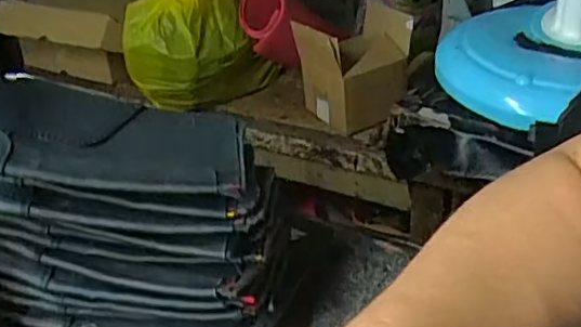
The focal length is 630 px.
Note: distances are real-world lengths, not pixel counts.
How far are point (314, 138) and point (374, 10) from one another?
0.232 metres

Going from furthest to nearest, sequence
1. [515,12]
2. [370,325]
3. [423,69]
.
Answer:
[423,69] > [515,12] > [370,325]

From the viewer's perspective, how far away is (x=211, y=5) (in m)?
1.084

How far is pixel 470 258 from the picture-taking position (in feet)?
0.936

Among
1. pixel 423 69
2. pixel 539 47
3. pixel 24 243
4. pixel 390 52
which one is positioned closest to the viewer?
pixel 24 243

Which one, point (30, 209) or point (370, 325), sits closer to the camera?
point (370, 325)

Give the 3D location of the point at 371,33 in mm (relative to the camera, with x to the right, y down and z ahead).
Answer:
(129, -208, 987)

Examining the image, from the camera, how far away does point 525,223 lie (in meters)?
0.296

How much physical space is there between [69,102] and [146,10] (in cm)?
72.0

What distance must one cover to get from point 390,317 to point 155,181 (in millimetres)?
145

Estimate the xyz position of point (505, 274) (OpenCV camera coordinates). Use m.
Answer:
(0.097, 0.050, 0.281)

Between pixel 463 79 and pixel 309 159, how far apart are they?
404 mm

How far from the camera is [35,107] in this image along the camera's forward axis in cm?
36.9

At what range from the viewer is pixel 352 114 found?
1.005 meters

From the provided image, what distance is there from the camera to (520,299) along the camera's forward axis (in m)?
0.281

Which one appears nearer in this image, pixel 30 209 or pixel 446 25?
pixel 30 209

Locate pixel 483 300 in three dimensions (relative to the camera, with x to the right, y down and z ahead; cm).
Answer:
(8.4, 6.0, 27.3)

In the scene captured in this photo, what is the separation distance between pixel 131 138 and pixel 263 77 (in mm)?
799

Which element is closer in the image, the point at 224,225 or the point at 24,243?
the point at 224,225

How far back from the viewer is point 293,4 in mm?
1065

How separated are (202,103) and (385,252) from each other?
0.781m

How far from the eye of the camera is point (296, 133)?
1.072 m

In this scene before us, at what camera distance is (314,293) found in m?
0.369
